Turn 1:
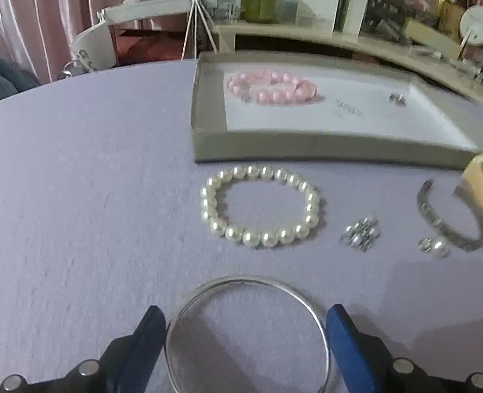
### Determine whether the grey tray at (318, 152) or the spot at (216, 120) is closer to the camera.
grey tray at (318, 152)

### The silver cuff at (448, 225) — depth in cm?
17.0

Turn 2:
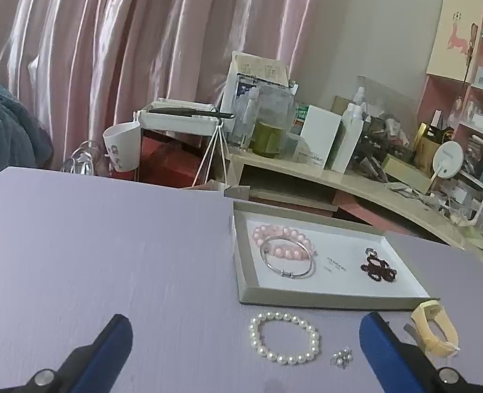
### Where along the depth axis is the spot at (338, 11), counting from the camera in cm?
98.2

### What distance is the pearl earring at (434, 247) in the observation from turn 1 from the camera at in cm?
15.2

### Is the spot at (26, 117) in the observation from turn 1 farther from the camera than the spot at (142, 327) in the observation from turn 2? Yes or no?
Yes

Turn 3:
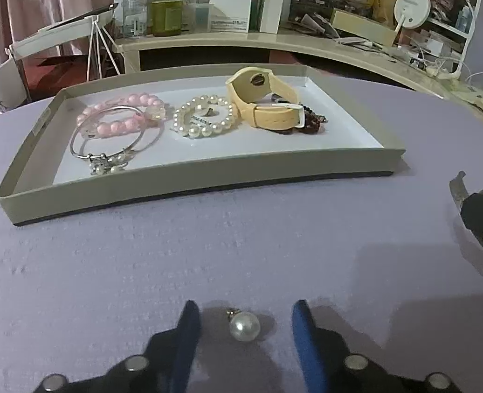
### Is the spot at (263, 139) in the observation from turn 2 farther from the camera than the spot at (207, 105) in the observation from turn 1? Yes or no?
Yes

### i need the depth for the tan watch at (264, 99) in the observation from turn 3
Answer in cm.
30.0

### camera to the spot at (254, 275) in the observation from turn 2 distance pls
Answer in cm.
32.6

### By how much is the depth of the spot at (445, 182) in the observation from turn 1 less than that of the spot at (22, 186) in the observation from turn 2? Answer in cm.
18.2

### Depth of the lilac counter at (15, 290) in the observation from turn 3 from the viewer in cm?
12.0

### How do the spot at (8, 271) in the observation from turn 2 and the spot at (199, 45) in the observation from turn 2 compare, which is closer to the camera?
spot at (8, 271) in the observation from turn 2

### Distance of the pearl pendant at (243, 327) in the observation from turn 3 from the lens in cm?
11.4

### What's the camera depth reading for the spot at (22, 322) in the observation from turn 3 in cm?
10.7

